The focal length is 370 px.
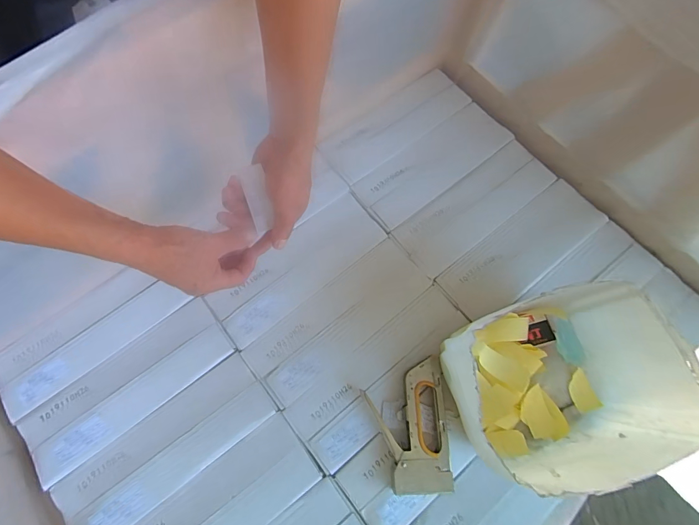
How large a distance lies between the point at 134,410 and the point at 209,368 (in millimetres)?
119

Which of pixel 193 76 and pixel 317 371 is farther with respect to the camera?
pixel 317 371

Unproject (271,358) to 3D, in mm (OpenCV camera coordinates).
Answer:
(-122, 148, 568)

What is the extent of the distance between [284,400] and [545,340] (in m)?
0.395

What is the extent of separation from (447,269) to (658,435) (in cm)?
32.5

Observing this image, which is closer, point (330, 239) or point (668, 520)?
point (330, 239)

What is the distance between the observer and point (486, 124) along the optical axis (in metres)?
0.741

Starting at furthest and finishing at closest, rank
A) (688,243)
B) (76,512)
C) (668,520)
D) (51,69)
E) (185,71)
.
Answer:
(668,520)
(688,243)
(76,512)
(185,71)
(51,69)

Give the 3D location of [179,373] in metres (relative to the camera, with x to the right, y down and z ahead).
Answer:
(-0.262, 0.170, 0.553)

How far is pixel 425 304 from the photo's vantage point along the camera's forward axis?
2.017 ft

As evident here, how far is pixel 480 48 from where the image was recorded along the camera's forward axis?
0.700 meters

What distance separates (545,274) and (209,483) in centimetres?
60.6

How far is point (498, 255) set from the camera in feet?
2.110

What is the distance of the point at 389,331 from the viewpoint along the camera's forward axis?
596mm

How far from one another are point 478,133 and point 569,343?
41.2 centimetres

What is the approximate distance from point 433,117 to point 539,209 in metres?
0.263

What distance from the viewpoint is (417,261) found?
2.084 feet

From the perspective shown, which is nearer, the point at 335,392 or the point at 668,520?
the point at 335,392

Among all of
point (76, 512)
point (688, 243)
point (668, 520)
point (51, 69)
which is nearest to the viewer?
point (51, 69)

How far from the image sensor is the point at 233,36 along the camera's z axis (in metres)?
0.404

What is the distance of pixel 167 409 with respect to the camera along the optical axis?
1.760ft

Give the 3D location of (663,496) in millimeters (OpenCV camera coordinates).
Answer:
(793, 593, 1012)

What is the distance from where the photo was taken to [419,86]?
0.760 m
